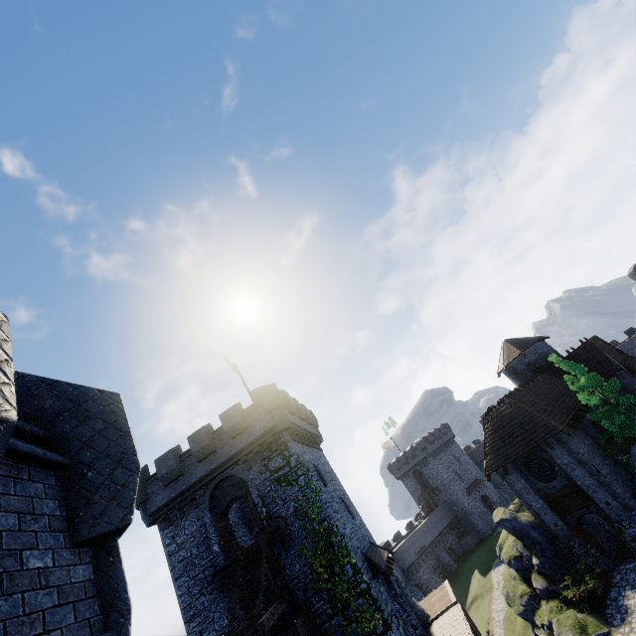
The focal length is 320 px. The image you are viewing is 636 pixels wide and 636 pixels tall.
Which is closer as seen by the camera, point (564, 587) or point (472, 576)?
point (564, 587)

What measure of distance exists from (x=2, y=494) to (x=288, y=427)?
1918 centimetres

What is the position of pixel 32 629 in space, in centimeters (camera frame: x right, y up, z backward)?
(-212, -231, -236)

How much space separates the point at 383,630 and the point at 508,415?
1655cm

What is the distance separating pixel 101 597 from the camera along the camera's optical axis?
124 inches

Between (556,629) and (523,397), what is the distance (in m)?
13.9

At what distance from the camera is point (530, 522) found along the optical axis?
2341 cm

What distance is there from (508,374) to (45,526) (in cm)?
4003

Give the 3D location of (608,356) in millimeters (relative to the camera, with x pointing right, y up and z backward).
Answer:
(26022, -3425, -28469)

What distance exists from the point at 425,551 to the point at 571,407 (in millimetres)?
38429

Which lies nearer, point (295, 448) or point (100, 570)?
point (100, 570)

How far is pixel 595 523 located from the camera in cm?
2233

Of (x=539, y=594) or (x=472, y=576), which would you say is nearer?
(x=539, y=594)

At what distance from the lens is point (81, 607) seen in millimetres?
2883

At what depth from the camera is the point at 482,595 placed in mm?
36344

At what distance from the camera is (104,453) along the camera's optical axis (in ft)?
12.8

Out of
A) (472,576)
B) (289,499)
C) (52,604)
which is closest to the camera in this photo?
(52,604)

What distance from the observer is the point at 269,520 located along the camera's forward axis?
1853 centimetres

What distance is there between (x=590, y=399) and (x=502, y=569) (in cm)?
2736

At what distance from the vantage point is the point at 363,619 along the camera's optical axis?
15.7 m

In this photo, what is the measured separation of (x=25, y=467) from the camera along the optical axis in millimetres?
3049

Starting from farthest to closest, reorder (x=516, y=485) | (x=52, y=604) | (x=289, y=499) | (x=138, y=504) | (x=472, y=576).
(x=472, y=576), (x=516, y=485), (x=138, y=504), (x=289, y=499), (x=52, y=604)

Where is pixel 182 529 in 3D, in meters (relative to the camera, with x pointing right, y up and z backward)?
(-8.37, -13.03, -19.62)
